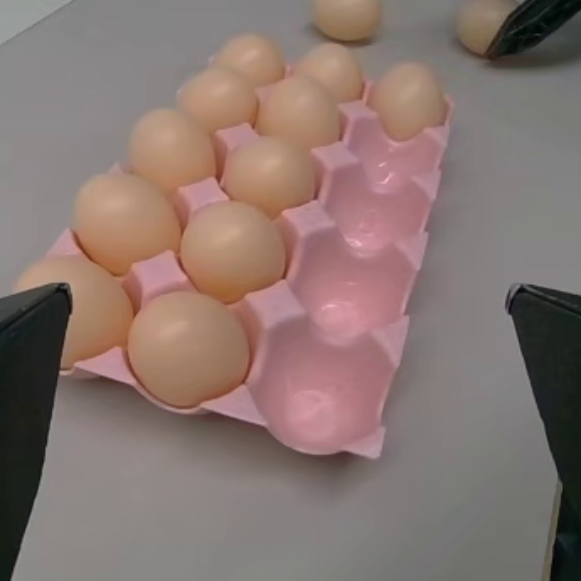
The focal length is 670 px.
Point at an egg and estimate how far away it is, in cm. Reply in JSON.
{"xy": [187, 347], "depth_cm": 20.8}
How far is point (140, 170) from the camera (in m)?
0.281
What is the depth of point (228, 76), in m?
0.313
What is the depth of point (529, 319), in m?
0.101
